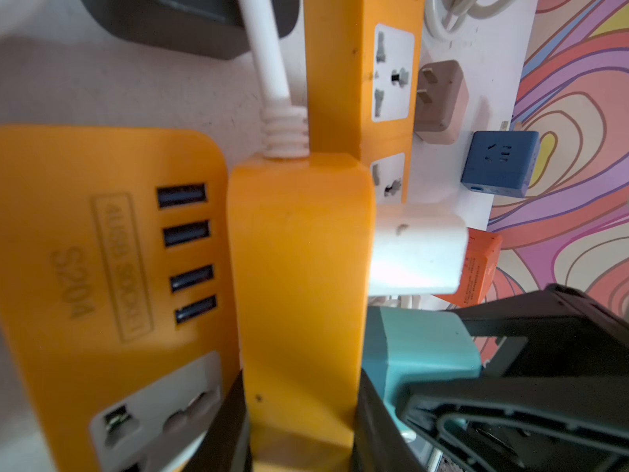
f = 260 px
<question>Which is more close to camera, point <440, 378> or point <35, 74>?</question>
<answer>Point <35, 74>.</answer>
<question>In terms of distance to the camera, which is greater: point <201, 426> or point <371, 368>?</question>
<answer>Point <371, 368>.</answer>
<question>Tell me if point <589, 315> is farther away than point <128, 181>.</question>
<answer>Yes.</answer>
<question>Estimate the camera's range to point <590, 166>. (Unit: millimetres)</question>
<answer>About 457 mm.</answer>
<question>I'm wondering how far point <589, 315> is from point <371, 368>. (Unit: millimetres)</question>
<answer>About 107 mm.</answer>
